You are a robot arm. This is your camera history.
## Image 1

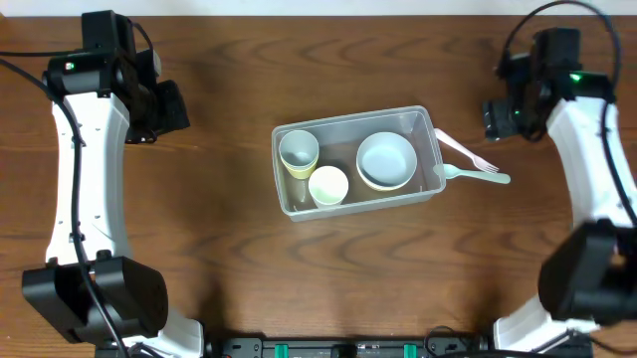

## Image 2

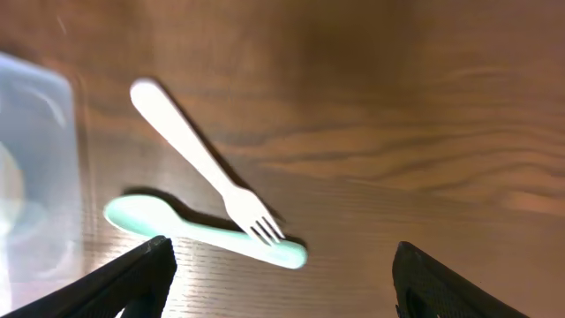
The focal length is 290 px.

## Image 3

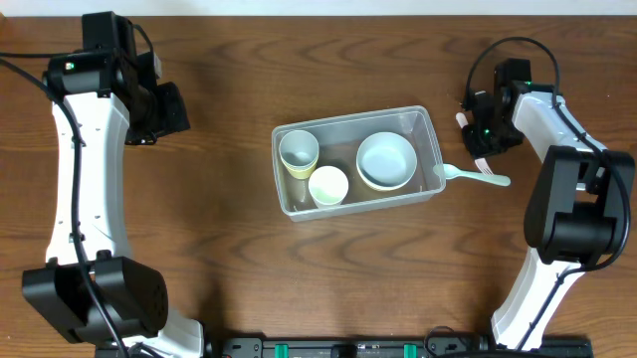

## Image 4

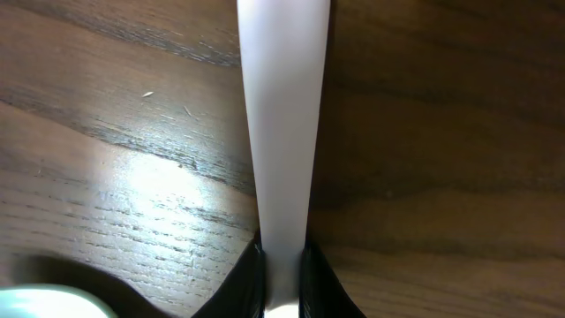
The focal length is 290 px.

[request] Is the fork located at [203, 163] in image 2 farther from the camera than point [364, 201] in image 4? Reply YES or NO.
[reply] YES
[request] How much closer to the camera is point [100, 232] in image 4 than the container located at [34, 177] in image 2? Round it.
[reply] 12 cm
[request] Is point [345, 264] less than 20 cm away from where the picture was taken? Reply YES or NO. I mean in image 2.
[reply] NO
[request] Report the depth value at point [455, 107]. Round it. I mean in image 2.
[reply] About 24 cm
